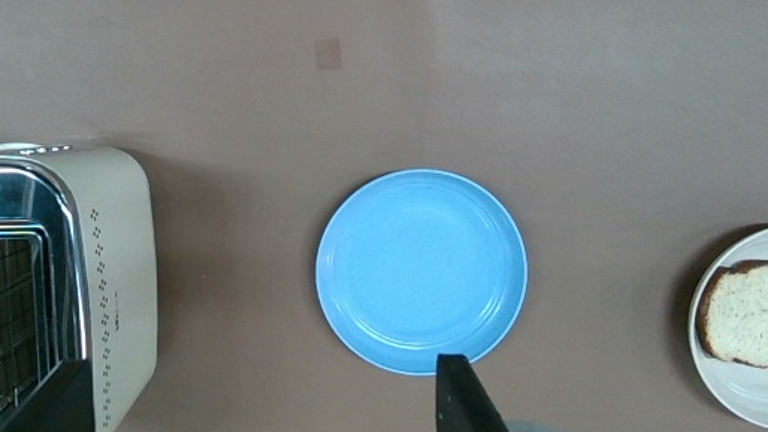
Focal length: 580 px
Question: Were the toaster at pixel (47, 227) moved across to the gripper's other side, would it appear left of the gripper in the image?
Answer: no

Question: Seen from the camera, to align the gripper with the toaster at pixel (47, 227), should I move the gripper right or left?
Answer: left

